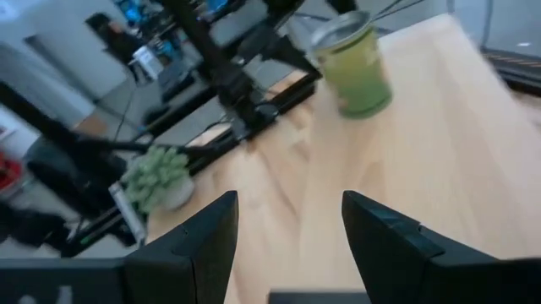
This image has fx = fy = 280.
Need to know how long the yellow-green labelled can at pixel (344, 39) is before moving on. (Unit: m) 0.127 meters
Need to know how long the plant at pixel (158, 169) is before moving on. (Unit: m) 0.140 meters
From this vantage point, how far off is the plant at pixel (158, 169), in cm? 58.2 centimeters
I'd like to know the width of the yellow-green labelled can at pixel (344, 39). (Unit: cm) 6.3 centimeters
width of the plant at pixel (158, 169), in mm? 96 millimeters
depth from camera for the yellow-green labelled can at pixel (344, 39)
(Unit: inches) 11.3 inches
